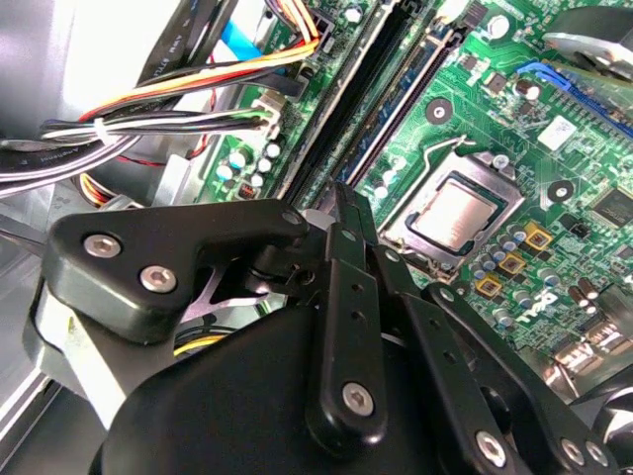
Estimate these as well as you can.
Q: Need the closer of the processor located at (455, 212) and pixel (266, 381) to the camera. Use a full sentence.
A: Between the processor located at (455, 212) and pixel (266, 381), the one more in the foreground is pixel (266, 381).
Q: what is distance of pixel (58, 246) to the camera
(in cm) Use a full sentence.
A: The scene depth at pixel (58, 246) is 7.0 centimeters.
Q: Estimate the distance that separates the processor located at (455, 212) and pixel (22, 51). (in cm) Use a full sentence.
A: A straight line from the processor located at (455, 212) to pixel (22, 51) would be 23.0 centimeters long.
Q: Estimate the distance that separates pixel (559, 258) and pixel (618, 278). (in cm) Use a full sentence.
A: distance from pixel (559, 258) to pixel (618, 278) is roughly 3.8 centimeters
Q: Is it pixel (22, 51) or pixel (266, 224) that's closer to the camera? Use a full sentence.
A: Comparing how far pixel (22, 51) and pixel (266, 224) are from the camera, the nearer is pixel (266, 224).
